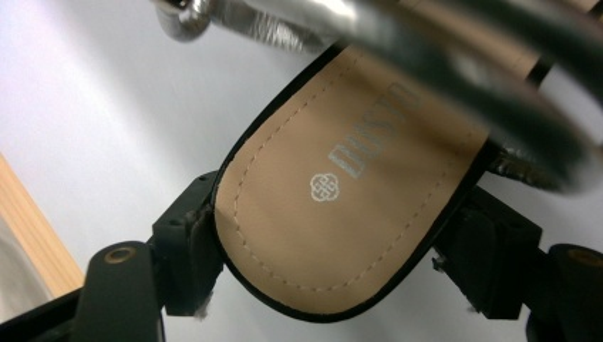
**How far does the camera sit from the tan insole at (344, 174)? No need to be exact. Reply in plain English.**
The distance from the camera to the tan insole at (344, 174) is 8 cm.

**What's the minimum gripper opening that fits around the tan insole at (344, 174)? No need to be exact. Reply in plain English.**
The width across the tan insole at (344, 174) works out to 5 cm.

